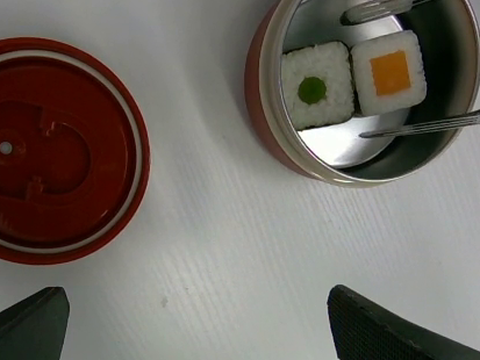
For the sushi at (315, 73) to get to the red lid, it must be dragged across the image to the left.
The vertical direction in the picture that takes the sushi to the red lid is down.
